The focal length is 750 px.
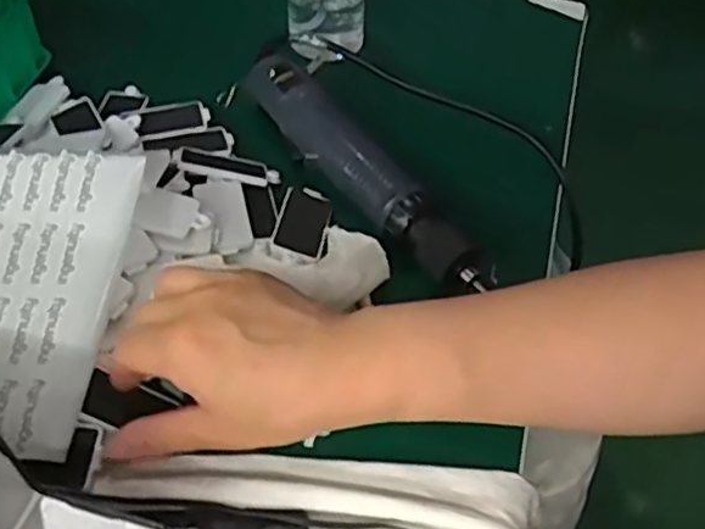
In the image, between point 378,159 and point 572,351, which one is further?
point 378,159

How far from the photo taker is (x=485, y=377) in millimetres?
336

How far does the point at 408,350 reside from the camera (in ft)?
1.09

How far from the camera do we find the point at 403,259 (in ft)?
1.52

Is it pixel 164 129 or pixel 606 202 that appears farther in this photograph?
pixel 606 202

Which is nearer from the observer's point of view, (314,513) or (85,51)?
(314,513)

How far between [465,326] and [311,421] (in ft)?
0.27

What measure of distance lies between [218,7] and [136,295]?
1.509 feet

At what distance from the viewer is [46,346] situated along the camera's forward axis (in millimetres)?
374

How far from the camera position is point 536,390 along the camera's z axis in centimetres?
34.4

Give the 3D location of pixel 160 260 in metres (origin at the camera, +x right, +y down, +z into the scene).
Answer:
(-0.110, -0.002, 0.436)

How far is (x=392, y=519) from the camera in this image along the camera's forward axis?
1.171 feet

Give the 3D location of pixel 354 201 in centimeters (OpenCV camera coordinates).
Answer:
(0.2, -4.0, 48.6)

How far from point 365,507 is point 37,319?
0.19 meters

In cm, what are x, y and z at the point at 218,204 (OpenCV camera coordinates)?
(-8.4, -3.8, 47.4)

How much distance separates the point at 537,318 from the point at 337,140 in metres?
0.21

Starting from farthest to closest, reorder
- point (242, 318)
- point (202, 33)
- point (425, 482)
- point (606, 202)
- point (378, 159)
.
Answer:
point (606, 202) → point (202, 33) → point (378, 159) → point (425, 482) → point (242, 318)

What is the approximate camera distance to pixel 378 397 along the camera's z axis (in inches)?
13.37

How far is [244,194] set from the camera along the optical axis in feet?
1.61

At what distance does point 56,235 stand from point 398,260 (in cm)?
19.6

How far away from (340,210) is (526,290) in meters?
0.17

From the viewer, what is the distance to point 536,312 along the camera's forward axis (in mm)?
354

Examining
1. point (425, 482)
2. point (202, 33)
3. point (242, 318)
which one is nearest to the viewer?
point (242, 318)
